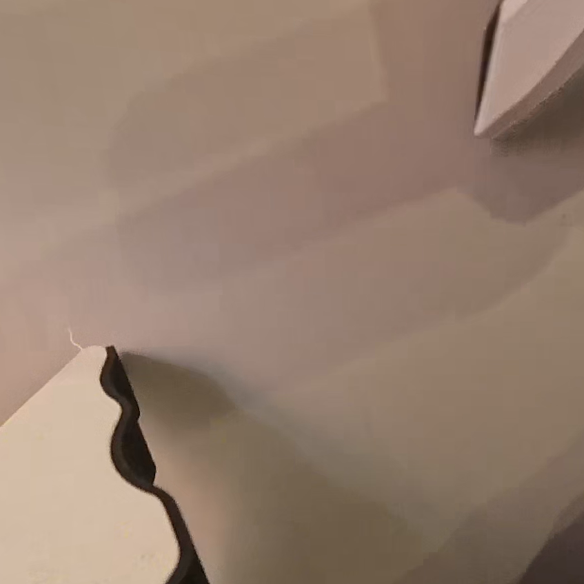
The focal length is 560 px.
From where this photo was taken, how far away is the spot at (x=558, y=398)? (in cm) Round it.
12
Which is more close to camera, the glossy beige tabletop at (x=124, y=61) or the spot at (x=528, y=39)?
spot at (x=528, y=39)
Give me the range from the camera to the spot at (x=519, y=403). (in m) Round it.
0.12
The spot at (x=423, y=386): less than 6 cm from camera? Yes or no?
No
